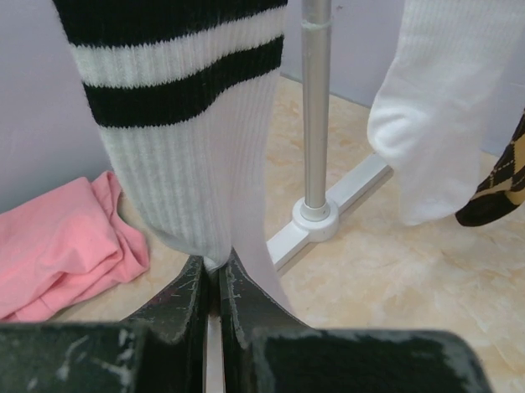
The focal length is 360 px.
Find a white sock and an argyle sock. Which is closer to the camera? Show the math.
White sock: pixel (460, 33), depth ≈ 22.2 cm
Argyle sock: pixel (501, 199), depth ≈ 34.3 cm
Compare the depths: 22.2 < 34.3
Closer: white sock
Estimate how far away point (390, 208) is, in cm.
46.1
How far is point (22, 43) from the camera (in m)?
0.49
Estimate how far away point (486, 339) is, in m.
0.34
